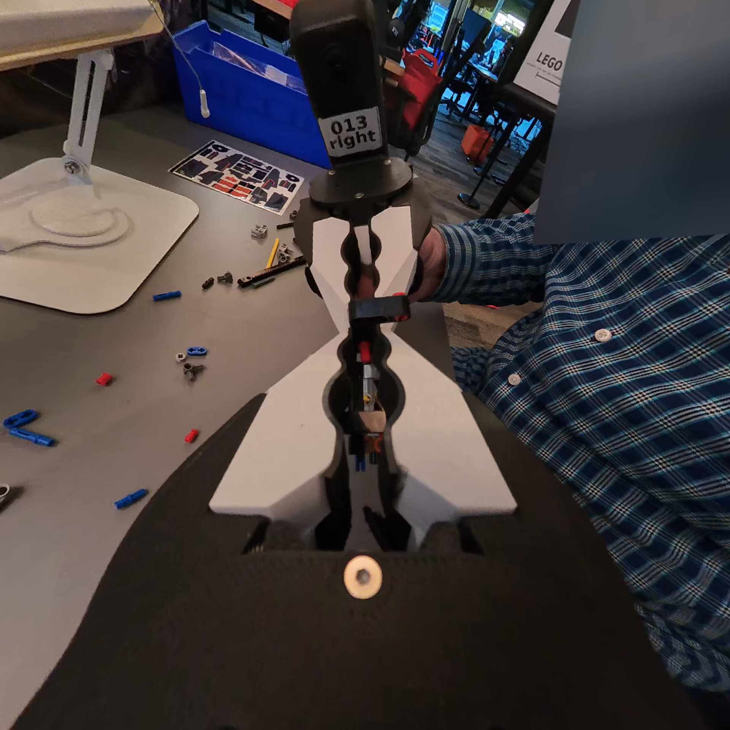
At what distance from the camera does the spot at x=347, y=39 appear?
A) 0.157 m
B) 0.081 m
A) 0.157 m
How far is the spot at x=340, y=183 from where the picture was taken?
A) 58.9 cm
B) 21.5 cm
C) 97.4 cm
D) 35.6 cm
B) 21.5 cm
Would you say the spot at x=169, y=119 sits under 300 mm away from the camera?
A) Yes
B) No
B) No
